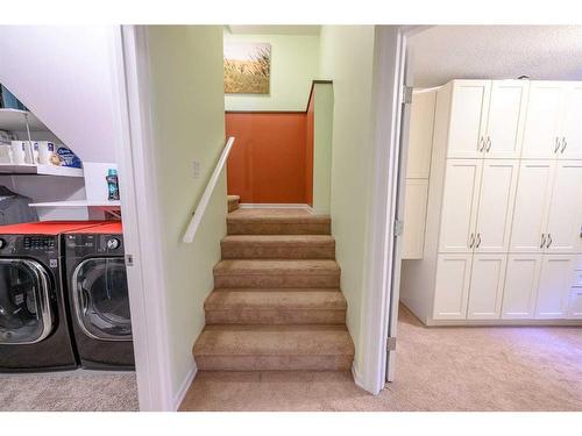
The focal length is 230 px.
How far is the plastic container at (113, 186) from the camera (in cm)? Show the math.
Edge pixels: (110, 168), (114, 200)
Real size ≈ 26.9 cm
Size in the image = √((114 − 110)² + (200 − 168)²) = 32 px
Depth = focal length × real size ÷ size in the image = 230 × 26.9 ÷ 32 = 193.3 cm
